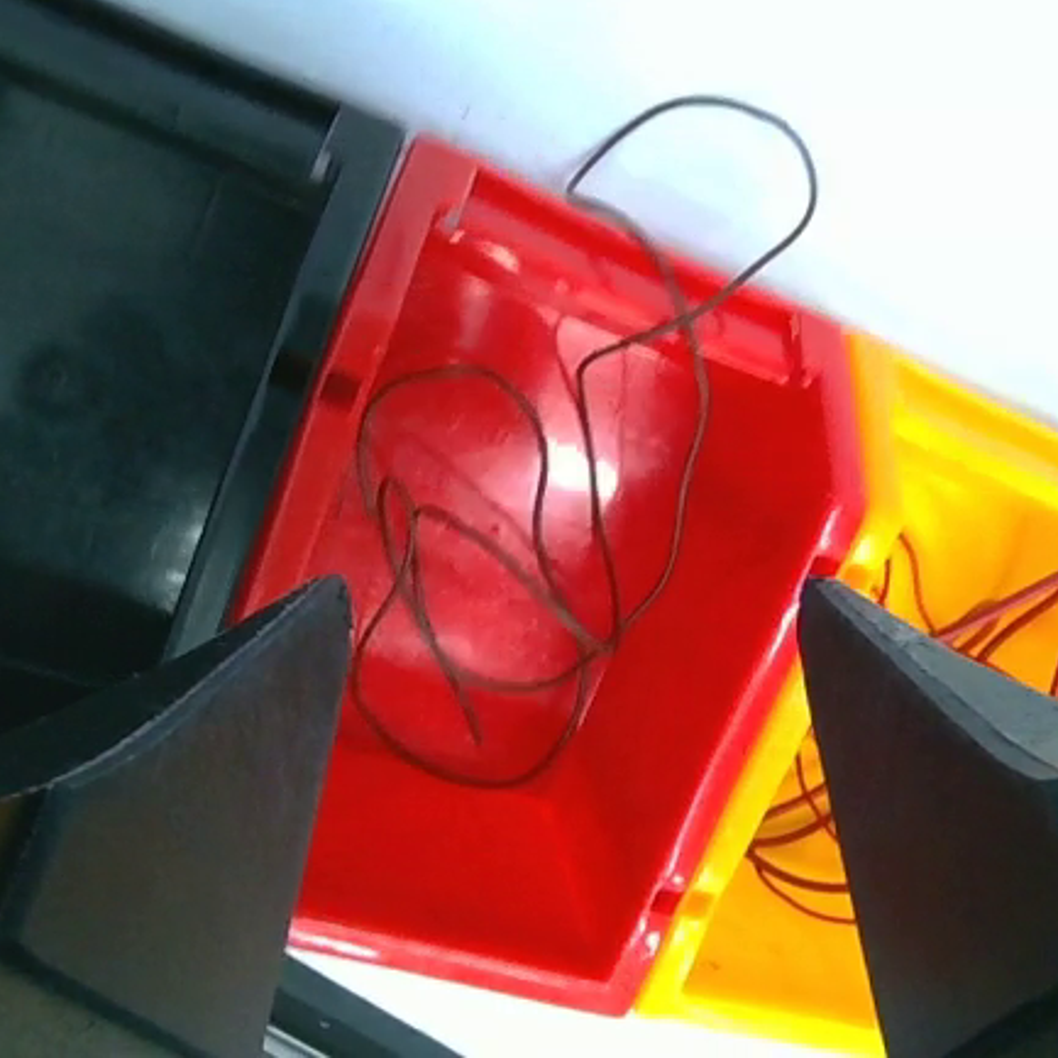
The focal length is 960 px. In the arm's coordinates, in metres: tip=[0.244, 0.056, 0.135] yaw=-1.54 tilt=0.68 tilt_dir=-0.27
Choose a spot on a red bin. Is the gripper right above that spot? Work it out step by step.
Red bin: pixel (536, 888)
Where the gripper would land: (467, 447)
Error right in the image ≈ 0.011 m
Error up in the image ≈ -0.113 m
Image right, in the arm's axes = (cos(yaw), sin(yaw)) = (cos(-1.54), sin(-1.54)) = (0.031, -1.000)
Image up, in the arm's axes = (-sin(yaw), cos(yaw)) = (1.000, 0.031)
Move = error right × image right + error up × image up = 0.011 × (0.031, -1.000) + (-0.113) × (1.000, 0.031) = (-0.113, -0.015) m
Target = tip + move = (0.244, 0.056) + (-0.113, -0.015) = (0.131, 0.041) m
Length of the move = √((-0.113)² + (-0.015)²) = 0.114 m
Lined up (within 0.02 m)? 0.114 ≥ 0.02, so no
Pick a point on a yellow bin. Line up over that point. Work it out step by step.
Yellow bin: pixel (748, 983)
Where the gripper would land: (467, 447)
Error right in the image ≈ 0.065 m
Error up in the image ≈ -0.138 m
Image right, in the arm's axes = (cos(yaw), sin(yaw)) = (cos(-1.54), sin(-1.54)) = (0.031, -1.000)
Image up, in the arm's axes = (-sin(yaw), cos(yaw)) = (1.000, 0.031)
Move = error right × image right + error up × image up = 0.065 × (0.031, -1.000) + (-0.138) × (1.000, 0.031) = (-0.136, -0.069) m
Target = tip + move = (0.244, 0.056) + (-0.136, -0.069) = (0.108, -0.013) m
Length of the move = √((-0.136)² + (-0.069)²) = 0.153 m
Lined up before moving (within 0.02 m)? 0.153 ≥ 0.02, so no
